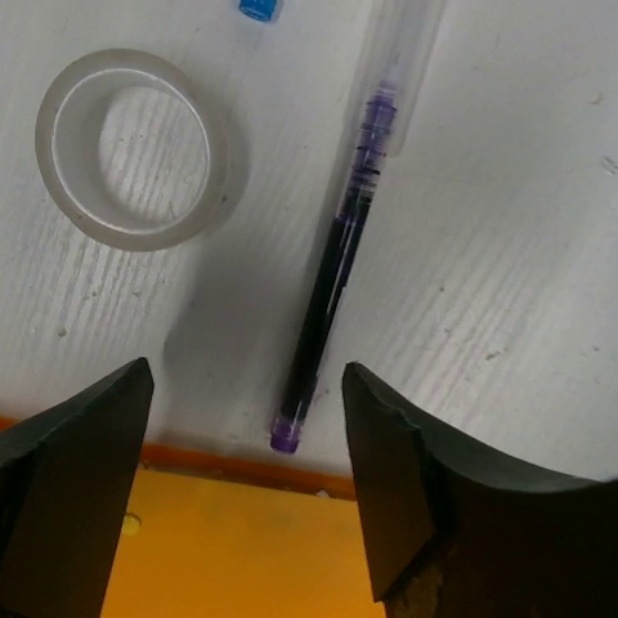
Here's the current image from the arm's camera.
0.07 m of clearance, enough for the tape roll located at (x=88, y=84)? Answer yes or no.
yes
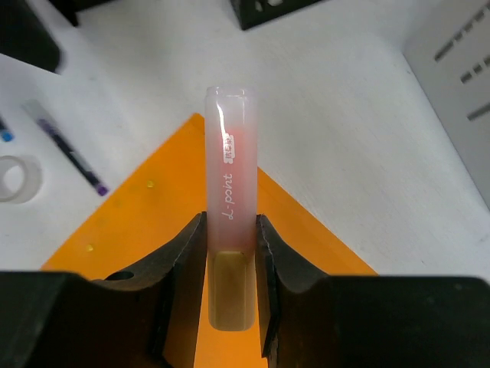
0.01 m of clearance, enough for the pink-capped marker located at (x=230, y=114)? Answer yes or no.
no
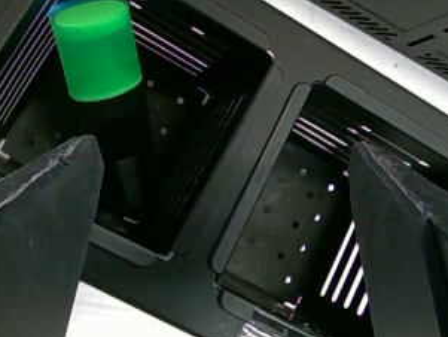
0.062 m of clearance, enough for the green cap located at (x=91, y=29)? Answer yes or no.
yes
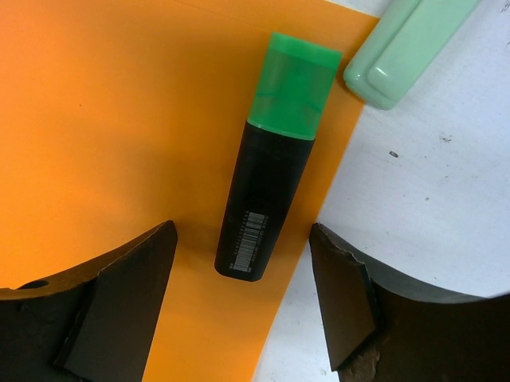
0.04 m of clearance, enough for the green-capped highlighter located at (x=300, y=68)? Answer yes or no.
yes
